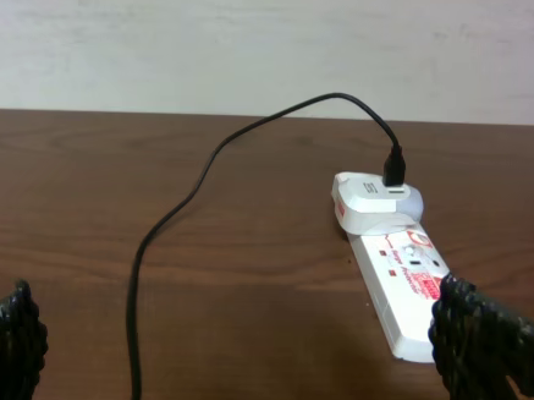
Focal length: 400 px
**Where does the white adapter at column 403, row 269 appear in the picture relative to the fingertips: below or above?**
above

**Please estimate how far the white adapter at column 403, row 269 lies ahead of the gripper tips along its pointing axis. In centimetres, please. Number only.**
18

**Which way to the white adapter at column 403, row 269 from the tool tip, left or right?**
right

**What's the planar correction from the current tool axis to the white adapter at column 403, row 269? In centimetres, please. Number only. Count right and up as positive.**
13, -12

